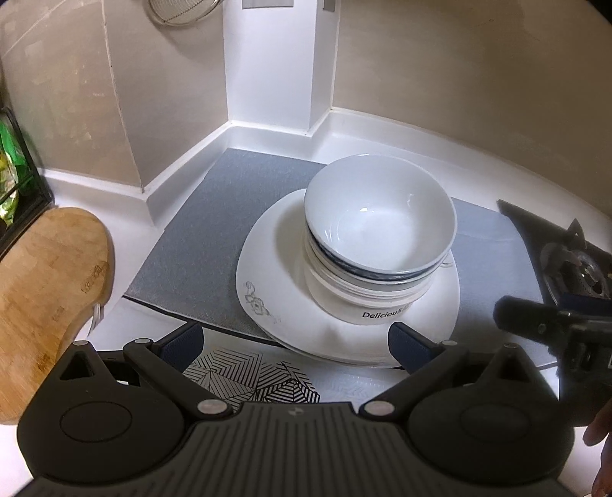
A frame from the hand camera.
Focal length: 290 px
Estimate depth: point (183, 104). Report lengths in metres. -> Roughly 0.33 metres from the viewpoint.
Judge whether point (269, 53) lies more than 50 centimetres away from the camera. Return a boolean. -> False
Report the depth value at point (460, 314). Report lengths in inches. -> The camera is 11 inches from point (460, 314).
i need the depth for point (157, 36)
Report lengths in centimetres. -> Estimated at 22 centimetres.
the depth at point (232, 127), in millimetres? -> The camera is 444 millimetres from point (232, 127).
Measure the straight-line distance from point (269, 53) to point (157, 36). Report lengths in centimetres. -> Straight line: 17 centimetres.
